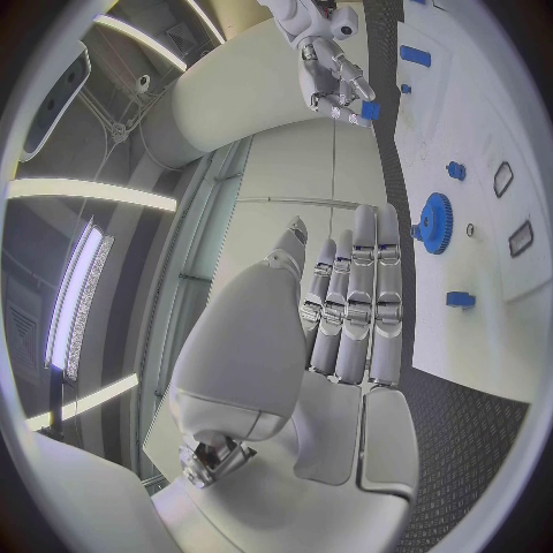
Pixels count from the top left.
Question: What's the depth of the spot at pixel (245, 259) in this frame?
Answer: 113 centimeters

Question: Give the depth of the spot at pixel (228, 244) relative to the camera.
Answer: 119 centimeters

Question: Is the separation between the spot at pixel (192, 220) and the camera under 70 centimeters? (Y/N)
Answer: N

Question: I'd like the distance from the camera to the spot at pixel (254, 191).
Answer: 120 centimeters

